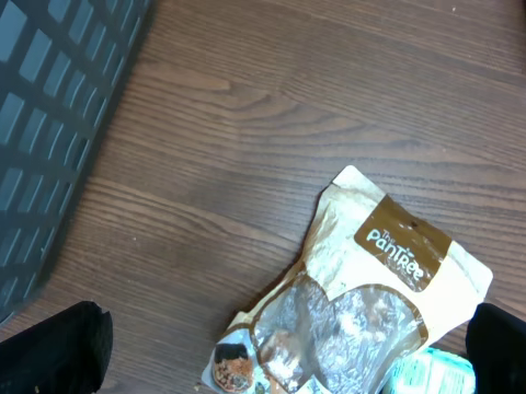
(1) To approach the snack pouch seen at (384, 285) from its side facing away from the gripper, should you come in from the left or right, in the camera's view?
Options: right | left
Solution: right
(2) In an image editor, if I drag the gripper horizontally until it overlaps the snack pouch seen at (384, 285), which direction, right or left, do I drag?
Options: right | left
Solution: right
